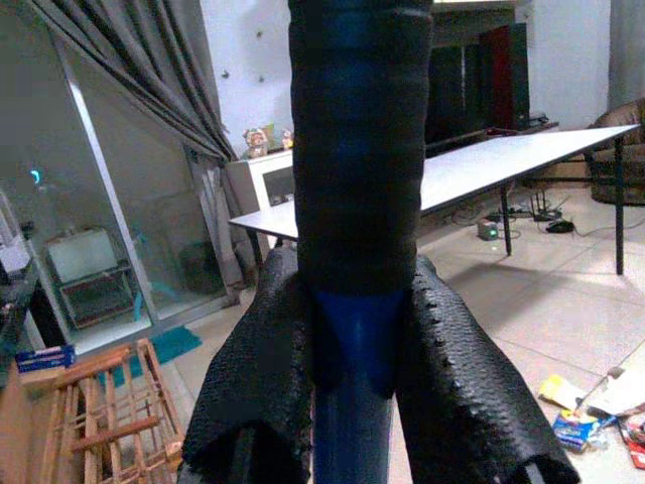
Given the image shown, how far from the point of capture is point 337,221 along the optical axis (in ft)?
0.226

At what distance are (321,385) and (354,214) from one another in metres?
0.040

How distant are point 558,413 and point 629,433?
0.166 metres

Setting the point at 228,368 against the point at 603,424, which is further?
the point at 603,424

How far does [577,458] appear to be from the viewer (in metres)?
1.066

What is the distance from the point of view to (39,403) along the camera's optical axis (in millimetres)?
1062

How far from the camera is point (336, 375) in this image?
8.2 centimetres

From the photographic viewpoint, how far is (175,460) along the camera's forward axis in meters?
0.745

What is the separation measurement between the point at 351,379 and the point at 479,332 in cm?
2.7

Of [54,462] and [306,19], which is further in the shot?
[54,462]

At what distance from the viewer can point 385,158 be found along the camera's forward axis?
0.065 metres

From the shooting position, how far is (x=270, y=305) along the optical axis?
0.075m

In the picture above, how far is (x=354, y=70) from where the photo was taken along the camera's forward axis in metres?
0.062

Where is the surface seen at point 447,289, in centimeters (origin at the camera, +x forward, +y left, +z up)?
(8.2, -2.6, -1.1)

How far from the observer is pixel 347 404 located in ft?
0.278

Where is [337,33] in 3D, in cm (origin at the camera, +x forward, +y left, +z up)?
(6.0, -0.2, 3.0)

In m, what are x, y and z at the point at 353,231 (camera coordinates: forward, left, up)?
(0.069, -0.005, 0.001)

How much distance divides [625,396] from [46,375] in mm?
1672

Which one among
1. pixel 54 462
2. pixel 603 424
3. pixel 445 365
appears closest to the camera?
pixel 445 365

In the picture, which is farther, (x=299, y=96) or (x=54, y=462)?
(x=54, y=462)

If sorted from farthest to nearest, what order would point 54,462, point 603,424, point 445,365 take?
point 603,424 → point 54,462 → point 445,365
